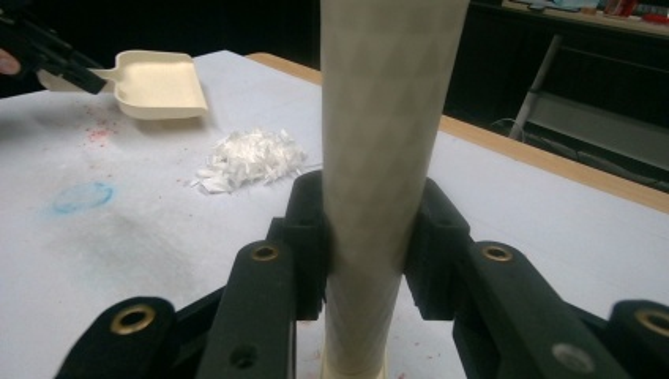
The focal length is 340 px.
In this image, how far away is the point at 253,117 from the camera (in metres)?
0.482

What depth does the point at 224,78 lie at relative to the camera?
59.1cm

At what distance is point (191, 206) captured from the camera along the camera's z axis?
12.89 inches

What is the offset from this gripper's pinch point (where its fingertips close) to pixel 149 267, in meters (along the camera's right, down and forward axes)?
(-0.154, 0.055, 0.155)

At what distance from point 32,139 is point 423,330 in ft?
1.550

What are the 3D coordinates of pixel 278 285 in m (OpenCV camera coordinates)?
(-0.010, 0.017, 0.062)

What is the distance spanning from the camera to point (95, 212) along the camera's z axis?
0.312 meters

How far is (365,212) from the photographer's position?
77 mm

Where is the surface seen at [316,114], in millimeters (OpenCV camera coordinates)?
(-26, -110, 505)

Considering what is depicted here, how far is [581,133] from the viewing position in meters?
1.477

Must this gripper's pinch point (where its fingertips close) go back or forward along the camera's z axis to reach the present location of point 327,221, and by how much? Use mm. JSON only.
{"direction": "back", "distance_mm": 27}

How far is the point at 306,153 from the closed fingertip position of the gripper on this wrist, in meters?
0.310

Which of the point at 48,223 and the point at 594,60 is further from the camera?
the point at 594,60

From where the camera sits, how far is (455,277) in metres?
0.077

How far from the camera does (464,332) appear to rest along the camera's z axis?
0.238 ft

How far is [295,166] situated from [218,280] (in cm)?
16.6

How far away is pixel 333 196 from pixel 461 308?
37mm

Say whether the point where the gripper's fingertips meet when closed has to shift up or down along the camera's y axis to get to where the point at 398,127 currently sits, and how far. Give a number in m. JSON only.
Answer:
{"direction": "up", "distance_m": 0.018}

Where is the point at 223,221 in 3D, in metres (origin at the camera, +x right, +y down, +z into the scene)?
(-0.101, 0.030, 0.314)

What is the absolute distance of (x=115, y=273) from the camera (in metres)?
0.260

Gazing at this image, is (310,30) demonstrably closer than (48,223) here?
No

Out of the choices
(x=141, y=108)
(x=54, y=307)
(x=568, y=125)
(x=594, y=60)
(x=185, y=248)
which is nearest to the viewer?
(x=54, y=307)

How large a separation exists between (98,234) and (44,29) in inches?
11.13

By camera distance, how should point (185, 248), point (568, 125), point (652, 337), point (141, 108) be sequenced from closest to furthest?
point (652, 337) → point (185, 248) → point (141, 108) → point (568, 125)

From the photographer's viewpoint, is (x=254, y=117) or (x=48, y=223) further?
(x=254, y=117)

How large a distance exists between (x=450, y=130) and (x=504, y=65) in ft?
4.450

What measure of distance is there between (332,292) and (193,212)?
25.7cm
